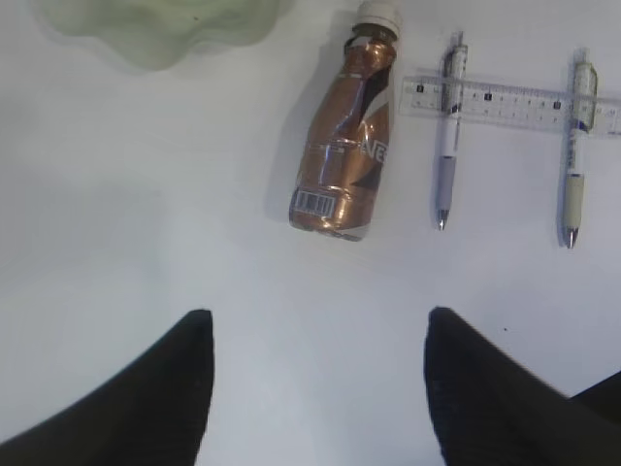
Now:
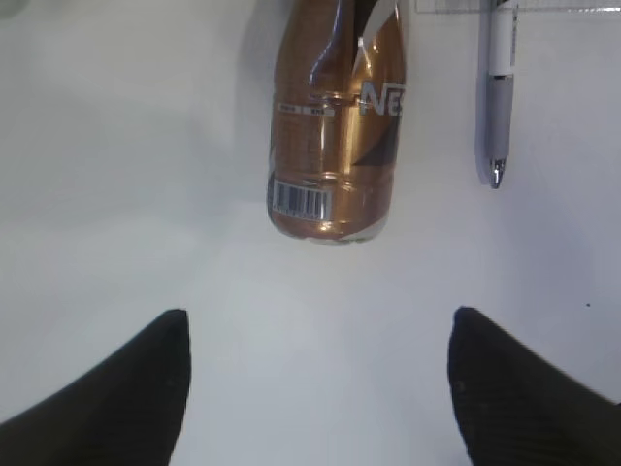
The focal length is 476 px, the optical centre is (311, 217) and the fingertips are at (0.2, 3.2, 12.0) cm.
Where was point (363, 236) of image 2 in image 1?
[351, 234]
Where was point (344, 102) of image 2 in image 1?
[351, 145]
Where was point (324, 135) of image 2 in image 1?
[336, 163]
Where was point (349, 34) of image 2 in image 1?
[358, 109]
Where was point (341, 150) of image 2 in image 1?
[345, 174]
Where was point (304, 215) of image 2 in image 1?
[315, 212]
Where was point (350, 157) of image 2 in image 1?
[350, 179]
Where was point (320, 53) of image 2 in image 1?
[340, 117]
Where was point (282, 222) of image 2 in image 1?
[299, 218]
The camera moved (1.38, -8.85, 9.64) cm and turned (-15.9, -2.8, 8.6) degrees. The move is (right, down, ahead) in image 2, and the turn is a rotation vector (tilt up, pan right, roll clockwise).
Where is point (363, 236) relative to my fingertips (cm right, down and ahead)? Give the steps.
Match in image 1: (351, 234)
Lens distortion: small
Corrected for the turn = (351, 234) rotated by (15.9, 2.8, -8.6) degrees = (368, 91)
Shift in y = 91 - 236 = -145 px
Pixels from centre = 91 - 217 = -126 px
Depth = (focal length * move down - pixels from centre * move ahead) / shift = (476 * (-8.85) - (-126) * 9.64) / (-145) = (-4212.6 - (-1214.64)) / (-145) = -2997.96 / (-145) = 20.7 cm
Right of the camera = (x - centre x) * depth / focal length = (363 - 311) * 20.7 / 476 = 2.3 cm
Down from the camera = (y - centre y) * depth / focal length = (236 - 217) * 20.7 / 476 = 0.8 cm
Offset = (right, down, depth) - fingertips = (2.3, 0.8, 20.7) - (0.2, 3.2, 12.0) = (2.1, -2.4, 8.7) cm
Is that point where the fingertips would close? no
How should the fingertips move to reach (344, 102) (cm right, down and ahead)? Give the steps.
Match in image 1: (351, 145)
Lens distortion: small
Corrected for the turn = (351, 145) rotated by (15.9, 2.8, -8.6) degrees = (356, -8)
Shift in y = -8 - 102 = -110 px
Pixels from centre = -8 - 217 = -225 px
Depth = (focal length * move down - pixels from centre * move ahead) / shift = (476 * (-8.85) - (-225) * 9.64) / (-110) = (-4212.6 - (-2169)) / (-110) = -2043.6 / (-110) = 18.6 cm
Right of the camera = (x - centre x) * depth / focal length = (344 - 311) * 18.6 / 476 = 1.3 cm
Down from the camera = (y - centre y) * depth / focal length = (102 - 217) * 18.6 / 476 = -4.5 cm
Offset = (right, down, depth) - fingertips = (1.3, -4.5, 18.6) - (0.2, 3.2, 12.0) = (1.1, -7.7, 6.6) cm
Is that point where the fingertips would close? no
